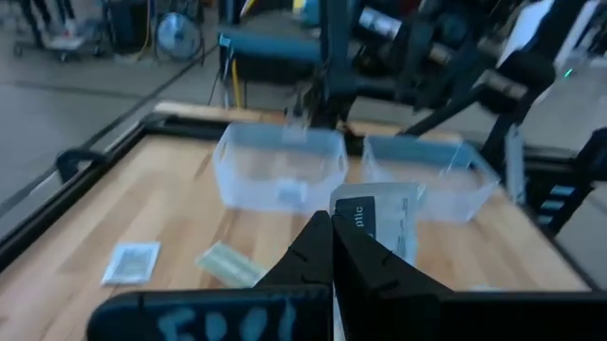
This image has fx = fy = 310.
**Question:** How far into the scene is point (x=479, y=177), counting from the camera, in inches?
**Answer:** 21.3

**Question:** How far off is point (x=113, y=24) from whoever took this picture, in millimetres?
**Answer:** 3447

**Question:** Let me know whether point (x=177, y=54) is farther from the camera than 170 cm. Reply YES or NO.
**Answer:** YES

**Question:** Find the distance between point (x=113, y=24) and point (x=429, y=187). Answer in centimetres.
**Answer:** 413.2

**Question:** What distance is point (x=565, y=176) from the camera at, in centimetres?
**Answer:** 64.6

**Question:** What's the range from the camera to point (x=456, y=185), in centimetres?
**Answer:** 57.9

